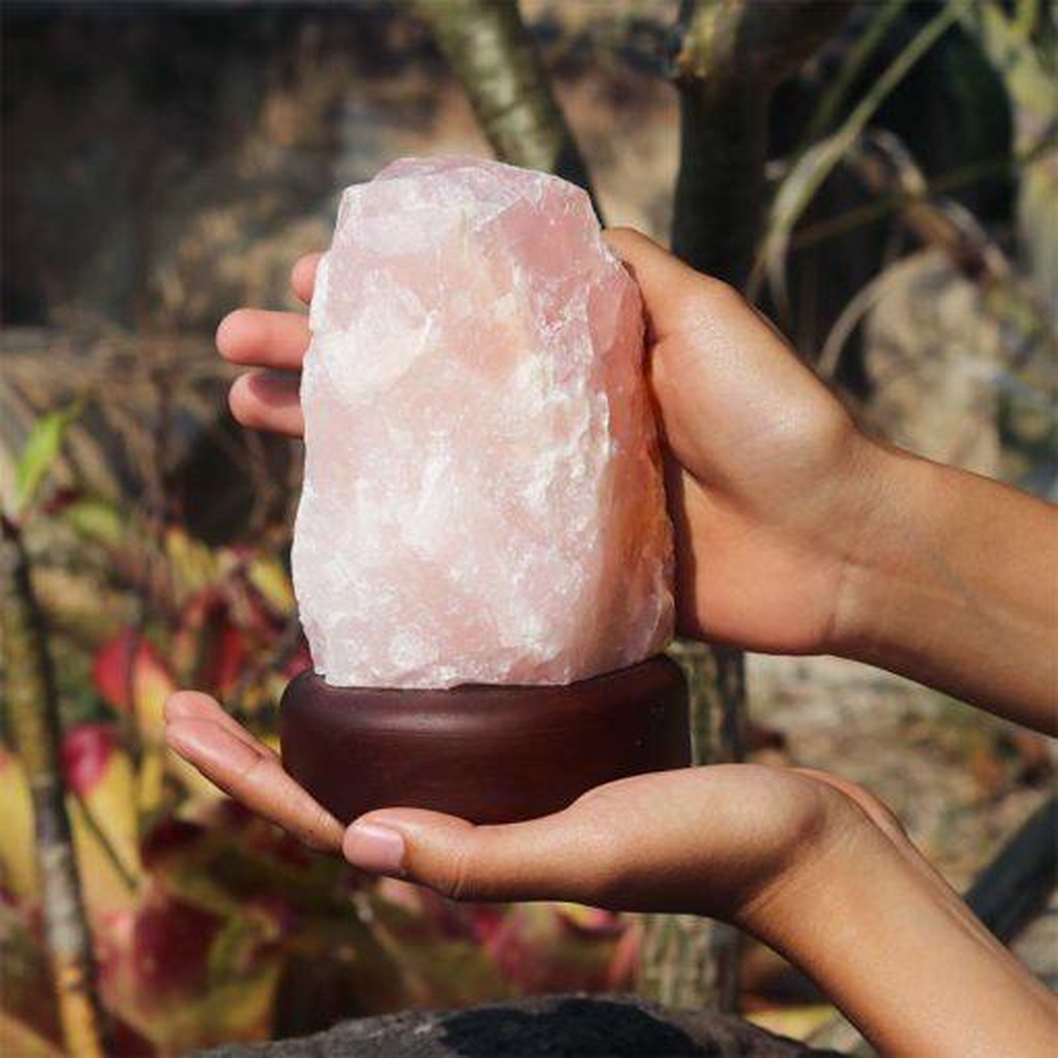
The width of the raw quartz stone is nine centimetres.
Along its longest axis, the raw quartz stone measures thirteen centimetres.
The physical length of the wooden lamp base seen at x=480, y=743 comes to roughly ten centimetres.
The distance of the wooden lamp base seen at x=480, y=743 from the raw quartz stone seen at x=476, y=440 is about eight centimetres.
